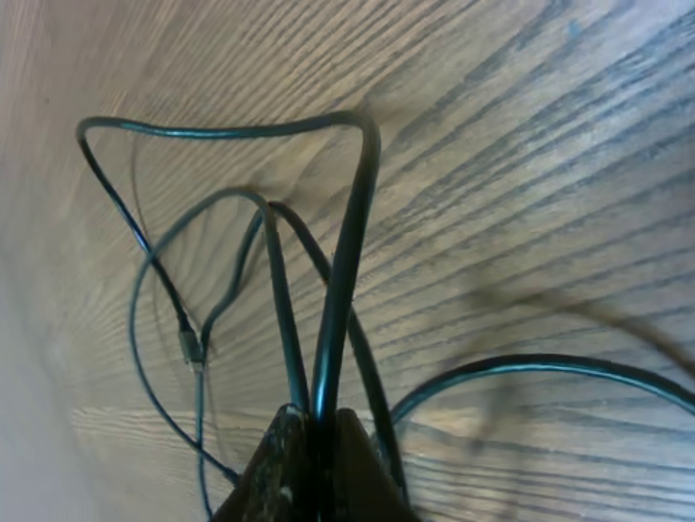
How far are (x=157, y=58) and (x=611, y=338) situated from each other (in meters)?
0.253

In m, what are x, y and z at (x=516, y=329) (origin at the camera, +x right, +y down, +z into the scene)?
(0.054, 0.022, 0.152)

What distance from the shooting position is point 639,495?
140mm

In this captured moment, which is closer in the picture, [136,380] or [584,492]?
[584,492]

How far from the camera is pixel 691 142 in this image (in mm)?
110

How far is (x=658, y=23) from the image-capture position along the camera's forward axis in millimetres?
108

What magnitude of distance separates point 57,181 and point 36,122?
58 millimetres

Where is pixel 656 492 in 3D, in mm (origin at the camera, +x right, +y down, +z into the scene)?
(88, 66, 136)

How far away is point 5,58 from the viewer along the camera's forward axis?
0.439 meters

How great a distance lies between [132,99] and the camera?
0.933 feet

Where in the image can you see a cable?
(348, 276)

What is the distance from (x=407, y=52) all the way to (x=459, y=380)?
0.115m

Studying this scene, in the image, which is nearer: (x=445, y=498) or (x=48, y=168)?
(x=445, y=498)

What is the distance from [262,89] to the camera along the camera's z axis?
20.2 centimetres

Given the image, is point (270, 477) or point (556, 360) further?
point (556, 360)

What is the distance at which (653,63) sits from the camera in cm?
11.0

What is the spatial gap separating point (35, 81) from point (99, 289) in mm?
191

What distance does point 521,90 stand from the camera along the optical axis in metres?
0.131
